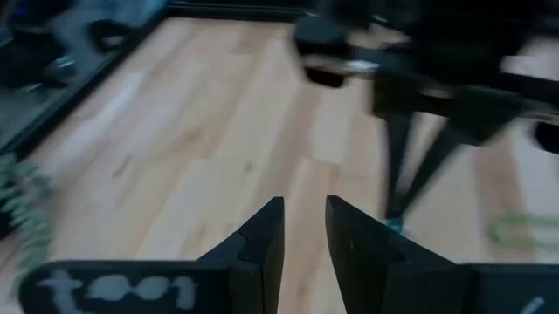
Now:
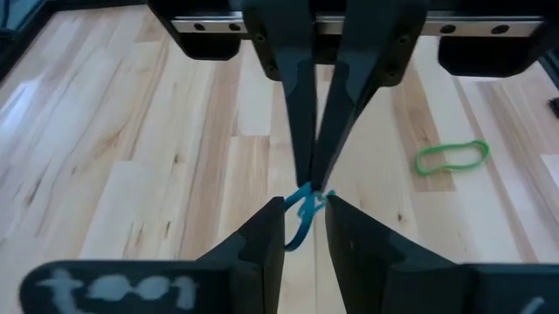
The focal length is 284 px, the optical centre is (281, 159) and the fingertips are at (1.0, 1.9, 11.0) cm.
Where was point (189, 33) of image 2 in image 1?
[313, 67]
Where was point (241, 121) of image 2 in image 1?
[315, 145]
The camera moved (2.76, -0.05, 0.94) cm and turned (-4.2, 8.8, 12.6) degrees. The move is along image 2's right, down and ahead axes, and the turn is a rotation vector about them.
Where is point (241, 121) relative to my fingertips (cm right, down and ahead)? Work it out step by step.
Match in image 1: (315, 145)
Lens distortion: small
With the camera's turn undone = (315, 145) rotated by (4.2, -8.8, -12.6) degrees = (265, 122)
Shift in x = 265 - 241 = 24 px
Pixels from centre = 265 - 281 = -16 px
Depth = (focal length * move right - pixels from centre * move ahead) / shift = (284 * 2.76 - (-16) * 0.94) / 24 = (783.84 - (-15.04)) / 24 = 798.88 / 24 = 33.3 cm
Right of the camera = (x - centre x) * depth / focal length = (241 - 281) * 33.3 / 284 = -4.7 cm
Down from the camera = (y - centre y) * depth / focal length = (121 - 159) * 33.3 / 284 = -4.5 cm
From the fingertips = (right, down, depth) - fingertips = (-4.7, -4.5, 33.3) - (1.0, 1.9, 11.0) = (-5.7, -6.4, 22.3) cm
Would closing now pinch that exact spot? no
